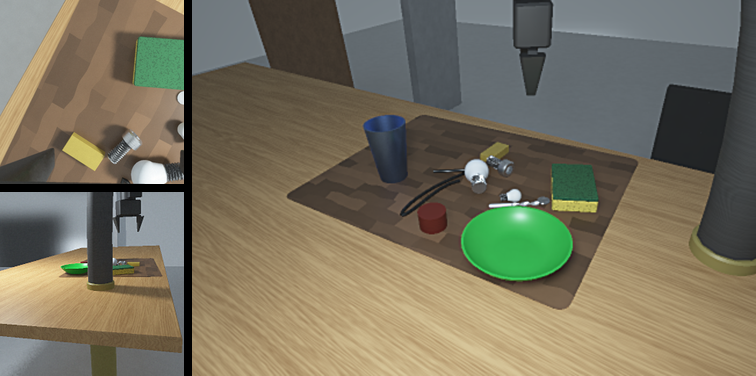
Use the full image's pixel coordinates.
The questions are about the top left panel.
[request] The gripper should point straight at the bulb near column 155, row 172. How far must it move in each in-plane direction, in cm? Roughly is fine. Digits only. Positive means left and up.
[reply] -5, -8
[request] How far away is the sponge near column 173, row 64 from the hand's fingertips, in cm? Roughly is fine. Digits only.
[reply] 17
[request] How much farther forward along the gripper's pointing direction is the bulb near column 155, row 172 than the fingertips, in cm? Roughly is fine. Digits only.
[reply] 13
[request] How much left-right adjustment before the fingers are lined up with the bolt, in cm? Roughly is fine. Digits only. Count left as positive.
[reply] -1
[request] The block near column 84, row 151: how far in front of the fingers, along the direction the hand points, in cm? Roughly is fine. Digits only.
[reply] 15
[request] How far does the block near column 84, row 151 sit to either side of the jaws, in cm? Roughly is fine. Digits only. Use signs: + is left.
[reply] 5
[request] How far must the jaws travel forward to reach the level of the bolt, in cm? Roughly is fine. Digits only.
[reply] 14
